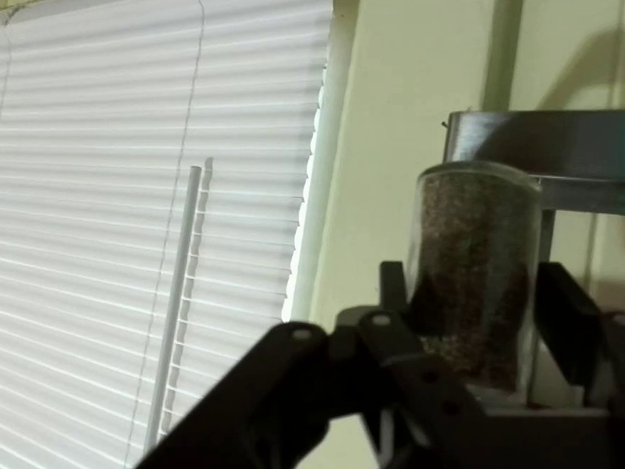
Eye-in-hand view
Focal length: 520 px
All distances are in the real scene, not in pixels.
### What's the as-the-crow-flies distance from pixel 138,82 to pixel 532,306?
56.1cm

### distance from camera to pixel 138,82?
60.8cm

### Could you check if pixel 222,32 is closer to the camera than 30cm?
No

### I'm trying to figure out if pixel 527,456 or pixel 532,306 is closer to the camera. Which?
Pixel 527,456

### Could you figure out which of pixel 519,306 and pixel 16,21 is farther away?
Pixel 16,21

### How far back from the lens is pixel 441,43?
29.6cm

